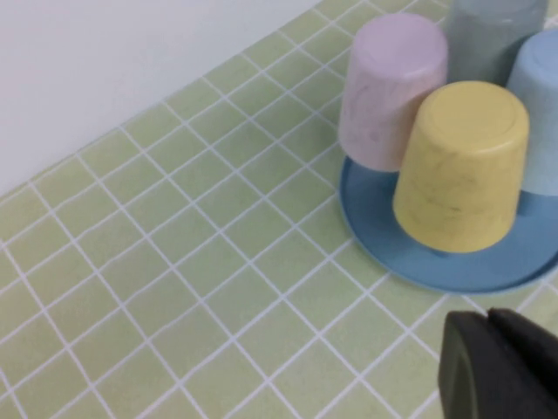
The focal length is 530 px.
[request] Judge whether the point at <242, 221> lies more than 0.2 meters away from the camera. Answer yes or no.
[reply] yes
